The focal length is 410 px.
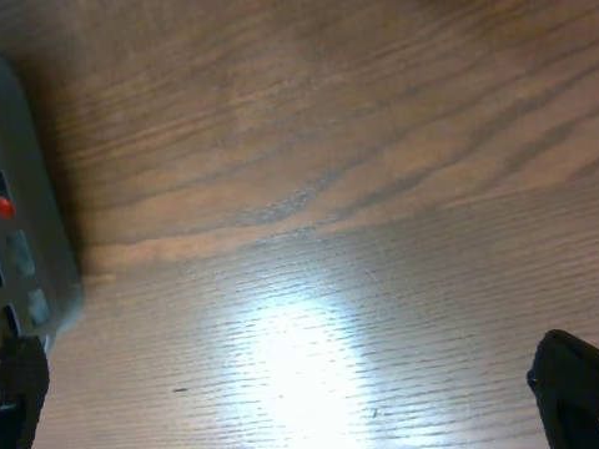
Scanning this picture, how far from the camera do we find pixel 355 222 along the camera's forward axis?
23.8 cm

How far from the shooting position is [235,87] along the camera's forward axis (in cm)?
23.6

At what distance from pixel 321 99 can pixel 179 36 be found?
0.093 meters

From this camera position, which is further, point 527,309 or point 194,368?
point 194,368

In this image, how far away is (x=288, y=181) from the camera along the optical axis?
241 millimetres

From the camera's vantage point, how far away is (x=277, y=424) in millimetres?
275

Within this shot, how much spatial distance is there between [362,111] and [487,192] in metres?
0.081

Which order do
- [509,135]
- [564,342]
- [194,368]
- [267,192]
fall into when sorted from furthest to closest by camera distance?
[194,368] > [267,192] > [509,135] > [564,342]

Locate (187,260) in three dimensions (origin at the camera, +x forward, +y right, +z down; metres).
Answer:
(0.264, -0.073, 0.023)

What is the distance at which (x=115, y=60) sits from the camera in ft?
0.809

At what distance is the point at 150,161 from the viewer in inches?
10.04

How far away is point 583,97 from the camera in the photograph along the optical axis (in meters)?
0.204

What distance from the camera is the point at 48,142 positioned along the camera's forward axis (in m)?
0.267

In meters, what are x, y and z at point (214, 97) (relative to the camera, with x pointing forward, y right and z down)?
(0.240, -0.051, -0.076)

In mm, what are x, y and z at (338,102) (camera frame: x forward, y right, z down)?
(227, 22, -68)

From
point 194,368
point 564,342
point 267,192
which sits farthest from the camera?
point 194,368

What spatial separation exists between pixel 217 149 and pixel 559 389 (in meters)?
0.208

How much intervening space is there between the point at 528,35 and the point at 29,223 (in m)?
0.299

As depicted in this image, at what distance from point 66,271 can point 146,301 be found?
57 millimetres

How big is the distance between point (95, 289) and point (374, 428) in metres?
0.212

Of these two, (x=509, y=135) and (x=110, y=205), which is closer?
(x=509, y=135)

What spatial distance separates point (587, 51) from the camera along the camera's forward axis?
0.656 feet

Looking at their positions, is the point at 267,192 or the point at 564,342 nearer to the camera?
the point at 564,342
